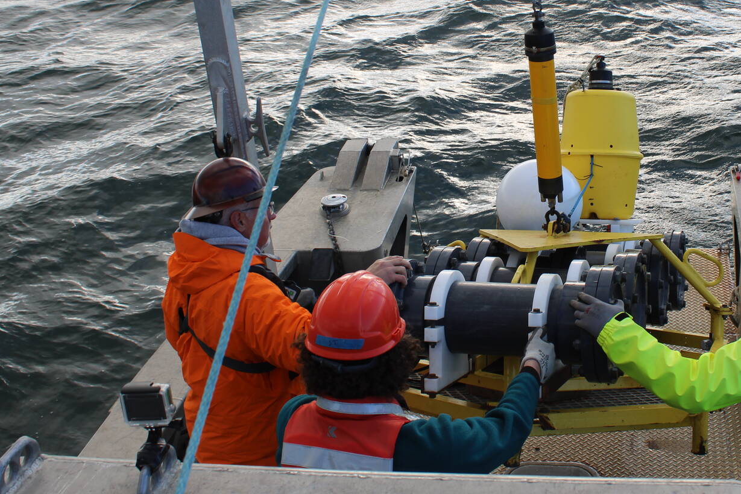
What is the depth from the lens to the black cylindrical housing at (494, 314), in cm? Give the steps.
Edge pixels: (444, 327), (531, 328)
True span parallel to the image plane ≈ 30.7 cm
Span in the image = √((531 − 444)² + (328 − 327)²) = 87 px
Focal length ≈ 940 px
Distance = focal length × true span ÷ span in the image = 940 × 30.7 ÷ 87 = 331.7 cm
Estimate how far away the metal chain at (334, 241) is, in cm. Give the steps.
Edge pixels: (327, 212), (341, 274)
True span parallel to the image plane ≈ 34.9 cm
Span in the image = √((341 − 327)² + (274 − 212)²) = 64 px
Distance = focal length × true span ÷ span in the image = 940 × 34.9 ÷ 64 = 512.6 cm
